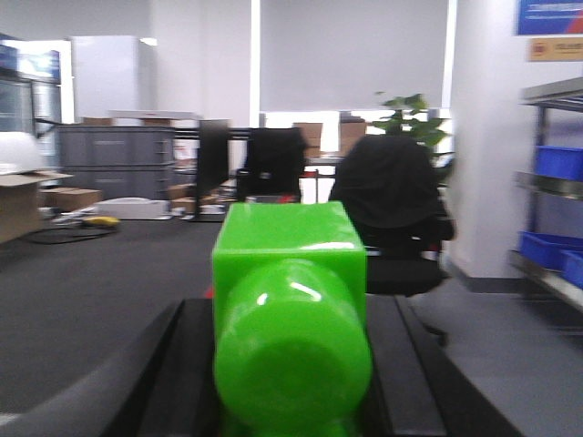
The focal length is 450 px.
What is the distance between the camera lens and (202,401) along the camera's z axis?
0.267ft

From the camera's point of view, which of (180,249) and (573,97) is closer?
(180,249)

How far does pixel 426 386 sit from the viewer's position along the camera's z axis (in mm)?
80

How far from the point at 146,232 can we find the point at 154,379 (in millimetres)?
1698

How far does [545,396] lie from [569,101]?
1.53 m

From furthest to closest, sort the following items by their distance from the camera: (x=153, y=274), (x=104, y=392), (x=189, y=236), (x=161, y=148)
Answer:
1. (x=161, y=148)
2. (x=189, y=236)
3. (x=153, y=274)
4. (x=104, y=392)

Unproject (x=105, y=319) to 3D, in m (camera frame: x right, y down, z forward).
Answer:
(-0.354, 0.245, 0.917)

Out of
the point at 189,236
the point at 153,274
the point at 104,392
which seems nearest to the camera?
the point at 104,392

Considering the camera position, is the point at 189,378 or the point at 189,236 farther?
the point at 189,236

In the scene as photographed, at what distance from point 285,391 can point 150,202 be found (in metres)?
2.02

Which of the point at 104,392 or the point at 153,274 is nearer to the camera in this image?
the point at 104,392

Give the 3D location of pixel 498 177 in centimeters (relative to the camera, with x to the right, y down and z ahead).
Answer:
(134.7, -12.5, 279.5)

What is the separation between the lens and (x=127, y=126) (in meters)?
2.21

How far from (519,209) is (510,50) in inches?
37.67

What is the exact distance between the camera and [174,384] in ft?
0.28

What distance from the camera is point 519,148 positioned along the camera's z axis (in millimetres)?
2745

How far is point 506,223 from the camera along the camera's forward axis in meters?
2.82

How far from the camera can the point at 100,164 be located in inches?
87.56

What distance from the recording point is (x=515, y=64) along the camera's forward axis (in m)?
2.67

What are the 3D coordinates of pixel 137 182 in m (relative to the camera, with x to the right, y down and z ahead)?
(-0.715, -0.079, 2.256)

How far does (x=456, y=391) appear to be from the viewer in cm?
7.8

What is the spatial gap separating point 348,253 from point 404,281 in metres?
2.05
